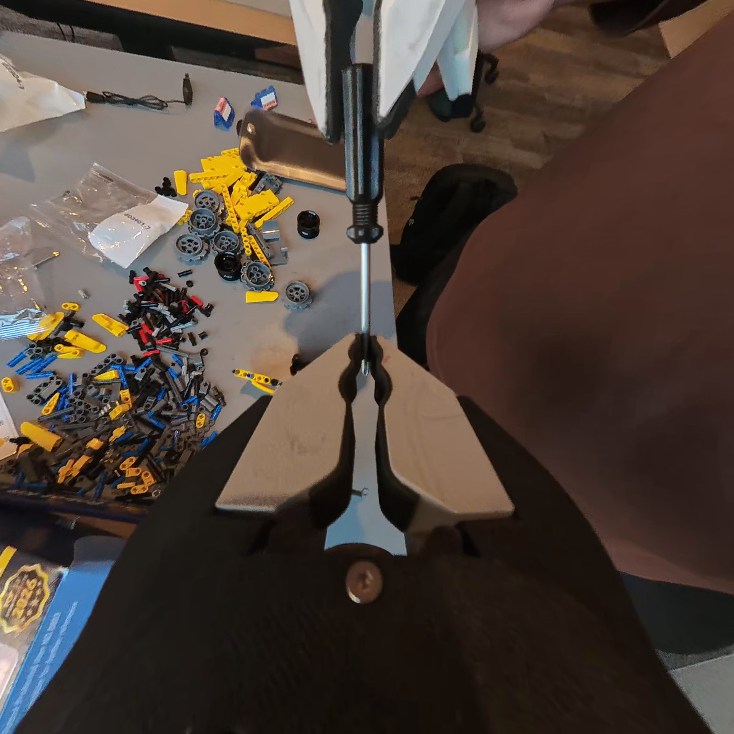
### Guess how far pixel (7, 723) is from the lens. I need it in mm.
152 millimetres or so.

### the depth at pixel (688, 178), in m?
The camera is 0.168 metres from pixel (688, 178).

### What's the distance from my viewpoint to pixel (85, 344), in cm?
Roughly 33.5 centimetres from the viewpoint.

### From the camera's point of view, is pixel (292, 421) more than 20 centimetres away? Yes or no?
No.

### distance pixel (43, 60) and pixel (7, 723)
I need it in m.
Estimated: 0.699 metres.

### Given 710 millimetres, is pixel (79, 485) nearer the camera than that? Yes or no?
Yes.

